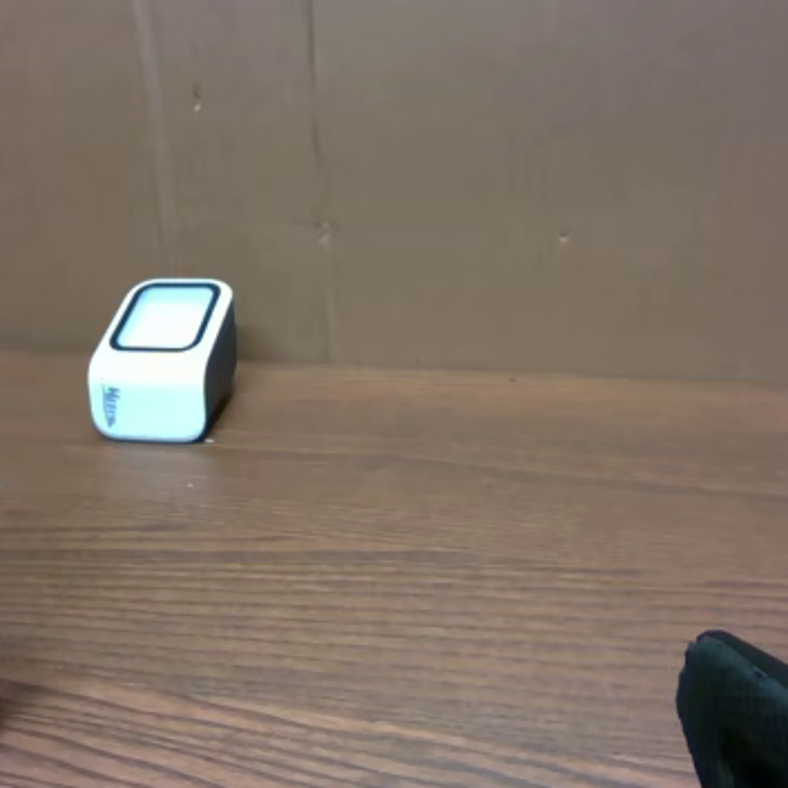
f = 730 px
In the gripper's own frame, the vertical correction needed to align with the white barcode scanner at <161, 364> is 119 mm down.
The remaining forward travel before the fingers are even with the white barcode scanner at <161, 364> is 402 mm.
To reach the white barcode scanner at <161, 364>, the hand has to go left.
